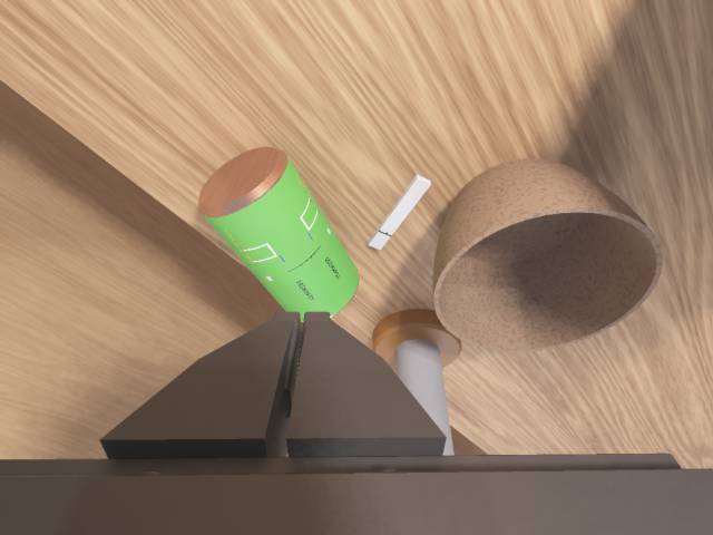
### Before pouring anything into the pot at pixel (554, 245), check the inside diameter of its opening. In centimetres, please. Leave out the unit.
13.3

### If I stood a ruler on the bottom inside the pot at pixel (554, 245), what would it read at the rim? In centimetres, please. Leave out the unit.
7.5

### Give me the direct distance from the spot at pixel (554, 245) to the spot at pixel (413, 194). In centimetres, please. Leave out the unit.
13.0

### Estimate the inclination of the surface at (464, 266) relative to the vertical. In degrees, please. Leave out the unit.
20

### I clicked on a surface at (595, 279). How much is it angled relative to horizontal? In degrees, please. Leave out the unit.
77

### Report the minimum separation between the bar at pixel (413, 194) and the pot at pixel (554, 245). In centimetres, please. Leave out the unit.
2.1

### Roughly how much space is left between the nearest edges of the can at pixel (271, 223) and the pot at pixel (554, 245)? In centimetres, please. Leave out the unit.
6.0

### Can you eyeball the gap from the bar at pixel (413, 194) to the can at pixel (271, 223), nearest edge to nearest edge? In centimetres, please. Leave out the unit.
1.9

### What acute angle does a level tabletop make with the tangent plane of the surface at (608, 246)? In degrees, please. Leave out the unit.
75

